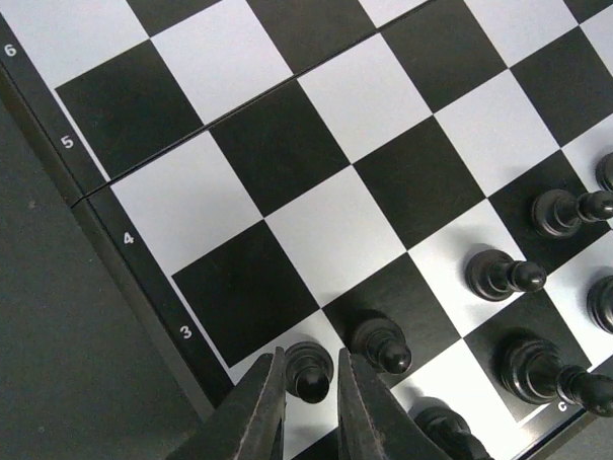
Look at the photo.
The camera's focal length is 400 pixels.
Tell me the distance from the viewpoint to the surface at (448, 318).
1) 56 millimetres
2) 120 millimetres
2)

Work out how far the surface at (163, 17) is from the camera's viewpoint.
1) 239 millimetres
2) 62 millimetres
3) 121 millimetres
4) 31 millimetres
3)

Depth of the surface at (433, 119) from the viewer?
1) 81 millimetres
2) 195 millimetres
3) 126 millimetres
3)

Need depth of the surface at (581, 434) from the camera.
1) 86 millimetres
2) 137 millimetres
2)

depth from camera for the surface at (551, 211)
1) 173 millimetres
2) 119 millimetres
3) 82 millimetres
2)

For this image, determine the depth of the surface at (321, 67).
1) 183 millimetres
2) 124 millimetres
2)

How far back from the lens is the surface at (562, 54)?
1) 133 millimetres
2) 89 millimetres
1)

